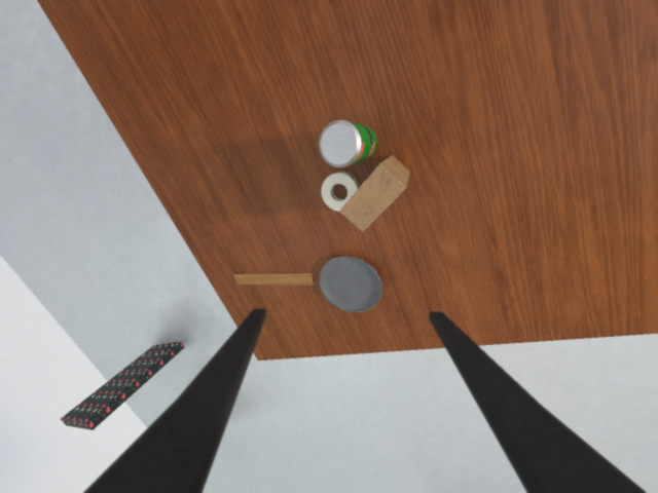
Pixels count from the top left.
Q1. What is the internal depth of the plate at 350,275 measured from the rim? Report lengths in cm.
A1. 0.9

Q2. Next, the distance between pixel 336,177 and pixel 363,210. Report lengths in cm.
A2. 15.5

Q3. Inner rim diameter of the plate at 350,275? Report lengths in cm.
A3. 13.3

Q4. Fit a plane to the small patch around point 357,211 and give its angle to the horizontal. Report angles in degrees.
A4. 0

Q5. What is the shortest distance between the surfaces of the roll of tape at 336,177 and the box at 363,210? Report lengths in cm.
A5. 0.6

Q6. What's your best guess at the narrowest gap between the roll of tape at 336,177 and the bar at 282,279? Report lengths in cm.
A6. 16.5

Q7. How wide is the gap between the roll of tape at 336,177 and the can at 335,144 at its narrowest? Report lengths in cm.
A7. 2.7

